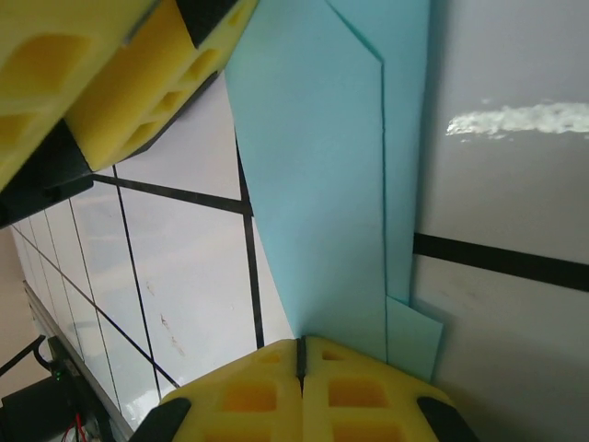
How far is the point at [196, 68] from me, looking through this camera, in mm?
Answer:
Maybe 80 mm.
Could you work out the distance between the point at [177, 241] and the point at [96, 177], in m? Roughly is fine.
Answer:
That's roughly 0.09 m.
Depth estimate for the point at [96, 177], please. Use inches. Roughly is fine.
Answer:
Roughly 8 in from the viewpoint.
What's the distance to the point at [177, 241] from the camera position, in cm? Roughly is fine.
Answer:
I'd say 14 cm.
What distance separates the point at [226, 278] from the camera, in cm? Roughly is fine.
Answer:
It's 12 cm away.
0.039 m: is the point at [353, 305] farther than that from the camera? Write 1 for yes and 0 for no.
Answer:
1
